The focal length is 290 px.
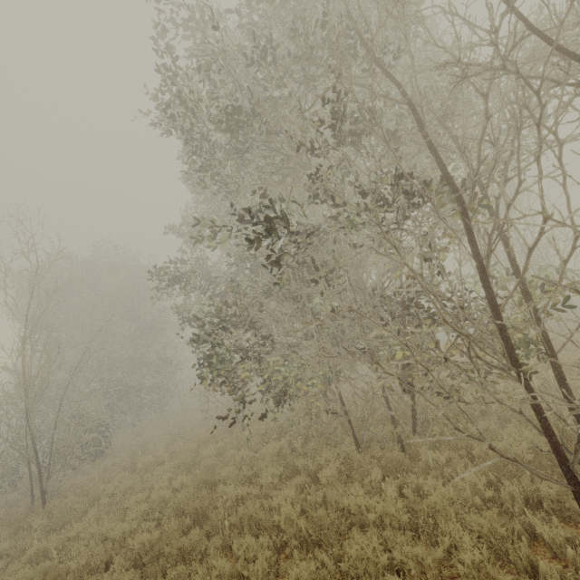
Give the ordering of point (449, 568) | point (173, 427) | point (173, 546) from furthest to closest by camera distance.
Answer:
point (173, 427) → point (173, 546) → point (449, 568)

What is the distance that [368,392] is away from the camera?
375cm

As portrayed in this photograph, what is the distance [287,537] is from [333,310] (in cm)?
453

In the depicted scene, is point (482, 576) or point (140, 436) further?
point (140, 436)

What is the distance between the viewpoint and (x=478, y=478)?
15.9 feet

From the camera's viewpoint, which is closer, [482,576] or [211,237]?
[482,576]

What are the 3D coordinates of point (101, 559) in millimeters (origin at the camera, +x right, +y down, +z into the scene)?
(-4005, 5742, 6176)

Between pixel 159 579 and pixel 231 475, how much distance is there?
10.1 ft

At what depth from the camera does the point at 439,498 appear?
4.64 meters

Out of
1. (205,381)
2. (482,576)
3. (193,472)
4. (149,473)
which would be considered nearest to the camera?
(482,576)

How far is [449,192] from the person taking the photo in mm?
4609

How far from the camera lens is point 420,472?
5.93m

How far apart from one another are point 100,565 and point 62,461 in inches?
294

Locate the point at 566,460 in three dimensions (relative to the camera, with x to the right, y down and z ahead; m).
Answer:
(3.36, 2.07, 3.52)

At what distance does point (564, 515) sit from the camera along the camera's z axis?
4062mm

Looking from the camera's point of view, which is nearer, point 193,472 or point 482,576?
point 482,576

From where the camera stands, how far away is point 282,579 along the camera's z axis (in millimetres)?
4602

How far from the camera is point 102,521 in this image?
25.7ft

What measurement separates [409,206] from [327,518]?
5.31 meters

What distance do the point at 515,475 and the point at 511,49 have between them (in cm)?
665

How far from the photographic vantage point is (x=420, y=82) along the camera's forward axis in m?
9.07

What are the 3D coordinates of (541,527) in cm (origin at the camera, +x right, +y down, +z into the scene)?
(325, 307, 374)

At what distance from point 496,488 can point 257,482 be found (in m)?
5.47
